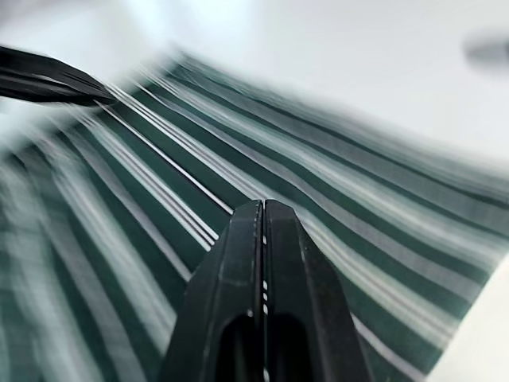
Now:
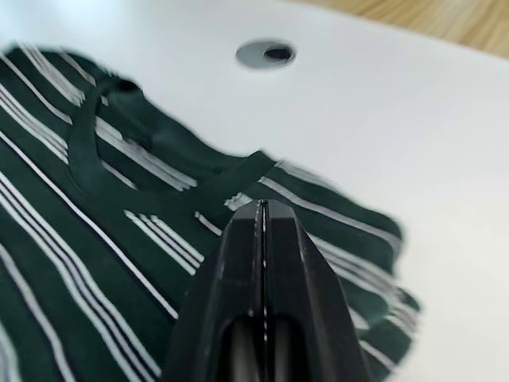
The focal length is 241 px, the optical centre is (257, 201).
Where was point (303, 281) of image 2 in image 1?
on the gripper
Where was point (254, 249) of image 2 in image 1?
on the gripper
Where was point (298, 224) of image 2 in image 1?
on the gripper
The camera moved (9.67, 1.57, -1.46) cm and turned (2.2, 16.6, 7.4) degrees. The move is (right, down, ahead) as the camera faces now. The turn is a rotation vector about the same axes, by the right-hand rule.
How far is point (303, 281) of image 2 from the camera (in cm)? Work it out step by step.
In image 1: it moves with the camera, so can't triangulate
Depth by eye ≈ 5.7 cm
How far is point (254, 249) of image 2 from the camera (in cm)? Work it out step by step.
In image 1: it moves with the camera, so can't triangulate
Depth by eye ≈ 6.4 cm
